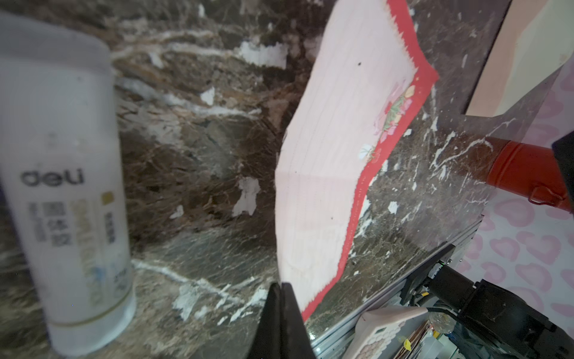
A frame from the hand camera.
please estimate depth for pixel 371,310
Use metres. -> Approx. 0.326 metres
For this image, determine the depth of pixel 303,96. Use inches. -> Approx. 4.3 inches
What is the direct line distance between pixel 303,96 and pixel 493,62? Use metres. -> Approx. 0.257 metres
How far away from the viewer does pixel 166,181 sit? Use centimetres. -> Approx. 8.9 centimetres
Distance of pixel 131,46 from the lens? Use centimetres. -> Approx. 6.7 centimetres
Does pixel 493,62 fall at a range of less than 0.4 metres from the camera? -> Yes
